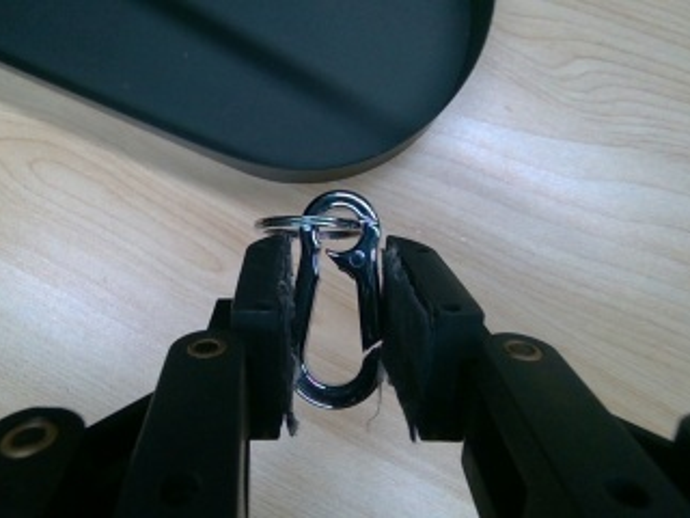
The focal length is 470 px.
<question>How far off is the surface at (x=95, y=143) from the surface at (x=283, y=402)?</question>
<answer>18.6 cm</answer>
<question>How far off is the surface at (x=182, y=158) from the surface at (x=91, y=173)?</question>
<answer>4.4 cm</answer>
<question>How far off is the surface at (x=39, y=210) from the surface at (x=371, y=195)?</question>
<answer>15.5 cm</answer>
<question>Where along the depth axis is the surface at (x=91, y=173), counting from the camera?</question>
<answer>20.8 cm</answer>
